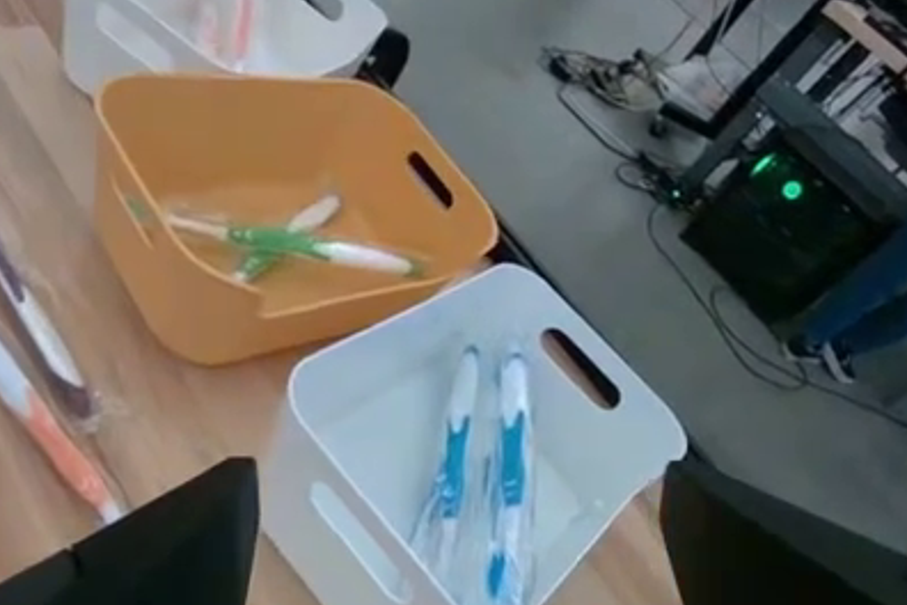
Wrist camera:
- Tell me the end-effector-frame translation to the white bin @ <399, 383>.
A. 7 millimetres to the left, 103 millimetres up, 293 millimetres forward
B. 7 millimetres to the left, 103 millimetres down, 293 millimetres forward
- B
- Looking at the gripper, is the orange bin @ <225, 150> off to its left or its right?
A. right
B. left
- B
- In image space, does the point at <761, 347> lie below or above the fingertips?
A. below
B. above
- B
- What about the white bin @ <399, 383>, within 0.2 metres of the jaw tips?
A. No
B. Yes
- A
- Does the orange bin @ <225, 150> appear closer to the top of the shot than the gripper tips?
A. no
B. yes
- B
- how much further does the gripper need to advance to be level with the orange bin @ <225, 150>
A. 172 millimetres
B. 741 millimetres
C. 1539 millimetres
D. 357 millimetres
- D
